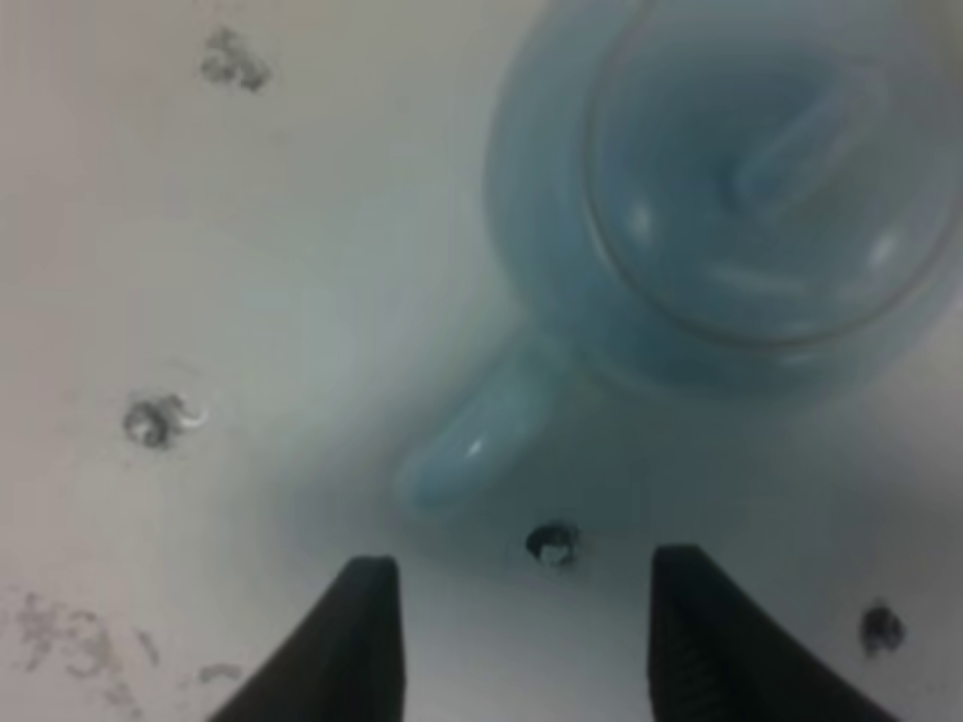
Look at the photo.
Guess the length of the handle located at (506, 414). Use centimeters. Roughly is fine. about 5 cm
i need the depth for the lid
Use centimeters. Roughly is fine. about 18 cm
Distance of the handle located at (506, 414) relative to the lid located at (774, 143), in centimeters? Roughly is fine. about 8 cm
